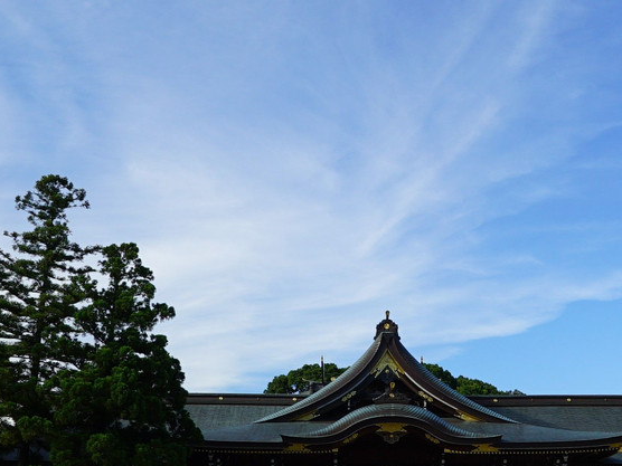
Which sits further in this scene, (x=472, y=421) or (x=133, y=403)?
(x=472, y=421)

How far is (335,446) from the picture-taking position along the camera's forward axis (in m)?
28.0

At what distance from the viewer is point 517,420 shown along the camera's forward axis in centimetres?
3367

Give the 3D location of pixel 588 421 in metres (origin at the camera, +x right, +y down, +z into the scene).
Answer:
(14.71, 10.03, 35.80)

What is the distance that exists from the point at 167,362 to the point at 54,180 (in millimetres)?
8316

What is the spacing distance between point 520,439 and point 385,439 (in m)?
5.73

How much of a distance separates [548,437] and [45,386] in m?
19.4

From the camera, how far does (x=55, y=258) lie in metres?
25.6

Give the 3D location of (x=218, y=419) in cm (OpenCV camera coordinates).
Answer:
(-473, 978, 3738)

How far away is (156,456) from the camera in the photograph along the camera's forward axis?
21440 mm

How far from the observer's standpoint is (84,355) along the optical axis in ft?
77.6

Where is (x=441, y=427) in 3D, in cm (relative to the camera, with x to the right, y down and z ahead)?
(517, 772, 2737)

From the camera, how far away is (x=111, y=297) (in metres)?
24.6

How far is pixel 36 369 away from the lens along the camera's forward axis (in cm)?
2410

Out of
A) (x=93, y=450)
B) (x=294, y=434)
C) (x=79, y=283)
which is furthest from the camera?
(x=294, y=434)

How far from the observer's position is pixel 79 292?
24704 mm

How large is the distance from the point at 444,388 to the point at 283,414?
24.2 feet

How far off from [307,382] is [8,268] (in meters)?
36.7

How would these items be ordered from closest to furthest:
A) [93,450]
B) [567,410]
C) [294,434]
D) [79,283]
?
1. [93,450]
2. [79,283]
3. [294,434]
4. [567,410]

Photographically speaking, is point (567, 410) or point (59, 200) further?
point (567, 410)

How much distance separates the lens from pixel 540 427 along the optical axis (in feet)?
102

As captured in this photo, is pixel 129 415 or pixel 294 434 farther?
pixel 294 434

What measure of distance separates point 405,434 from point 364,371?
4093 millimetres
